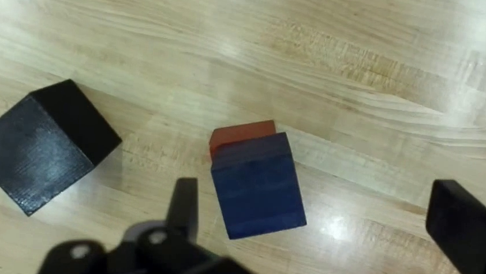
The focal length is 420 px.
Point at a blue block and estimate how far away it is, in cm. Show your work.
Pixel: (261, 193)
Edge pixels: (217, 195), (297, 178)
Size in pixels = sqrt((297 - 217)^2 + (195 - 178)^2) = 82 px
Actual size: about 5.0 cm
Distance from the camera = focal length * actual size / size in pixels = 420 * 5.0 / 82 = 25.6 cm
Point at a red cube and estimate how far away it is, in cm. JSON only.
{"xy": [245, 132], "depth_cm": 33.2}
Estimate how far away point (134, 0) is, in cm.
33.5
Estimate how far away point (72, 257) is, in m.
0.102
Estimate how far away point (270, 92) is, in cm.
34.9
